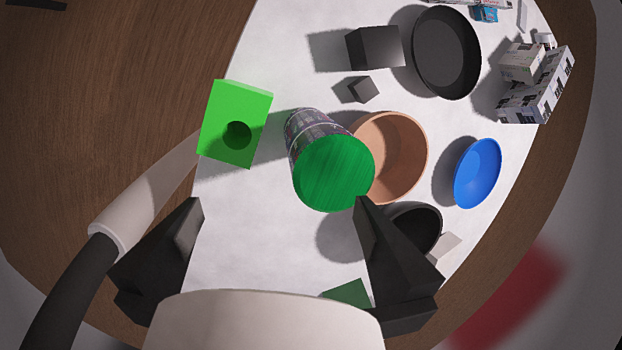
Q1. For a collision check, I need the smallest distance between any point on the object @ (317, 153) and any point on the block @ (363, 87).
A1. ~40mm

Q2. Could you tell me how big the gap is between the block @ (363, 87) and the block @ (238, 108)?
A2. ~83mm

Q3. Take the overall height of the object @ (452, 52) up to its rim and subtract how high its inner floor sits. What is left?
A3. ~24mm

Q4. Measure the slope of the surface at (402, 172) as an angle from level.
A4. ~74 deg

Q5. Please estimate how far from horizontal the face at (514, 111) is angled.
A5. ~90 deg

